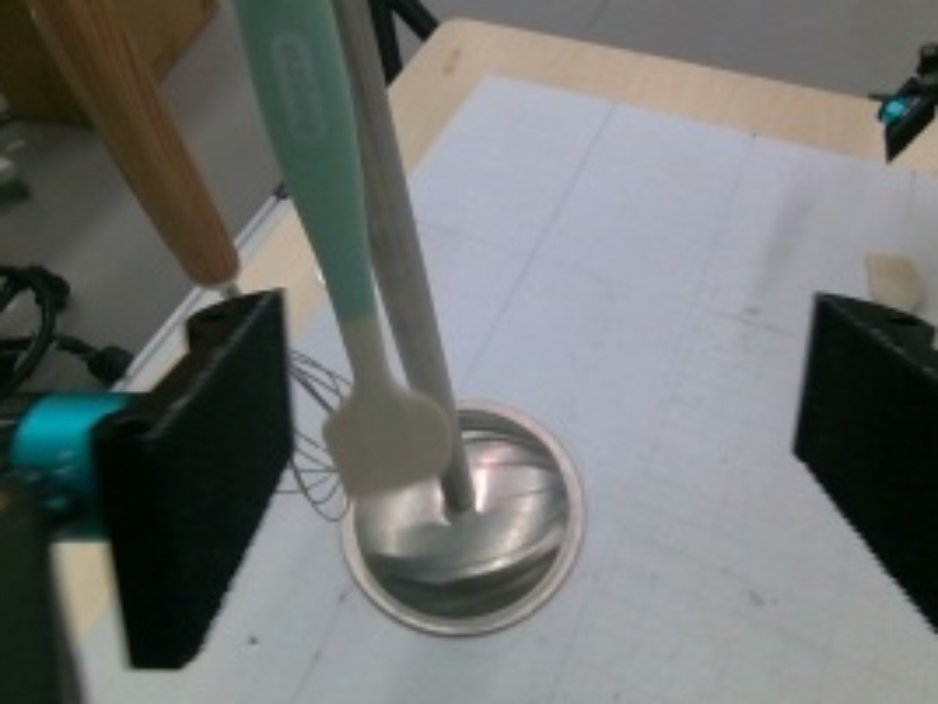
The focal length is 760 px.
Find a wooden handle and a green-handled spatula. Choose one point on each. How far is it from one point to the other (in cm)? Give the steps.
Wooden handle: pixel (103, 64), depth: about 16.1 cm
Green-handled spatula: pixel (306, 68), depth: about 13.9 cm
Gap across the image: about 4.9 cm
Depth gap = 16.1 - 13.9 = 2.2 cm
Distance = sqrt(gap across the image^2 + depth gap^2) = sqrt(4.9^2 + 2.2^2) = 5.4 cm
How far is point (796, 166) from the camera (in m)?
0.62
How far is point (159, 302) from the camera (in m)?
1.40
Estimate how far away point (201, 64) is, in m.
1.84
